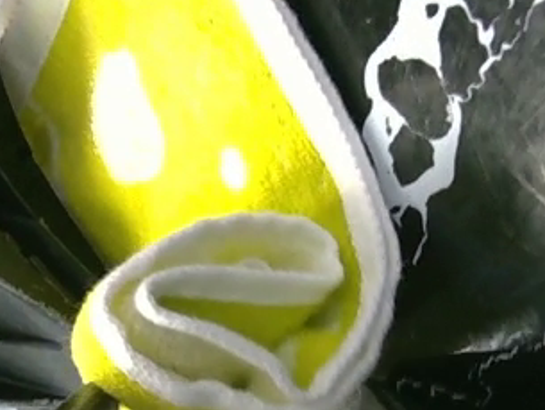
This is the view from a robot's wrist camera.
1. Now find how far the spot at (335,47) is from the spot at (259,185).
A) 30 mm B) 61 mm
A
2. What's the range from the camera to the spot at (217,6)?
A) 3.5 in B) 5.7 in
B
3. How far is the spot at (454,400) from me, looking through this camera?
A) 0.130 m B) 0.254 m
A
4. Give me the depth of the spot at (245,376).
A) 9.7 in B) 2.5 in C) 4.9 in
C
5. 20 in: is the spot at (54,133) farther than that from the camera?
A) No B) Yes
A
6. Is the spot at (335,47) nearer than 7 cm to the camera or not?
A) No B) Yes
A
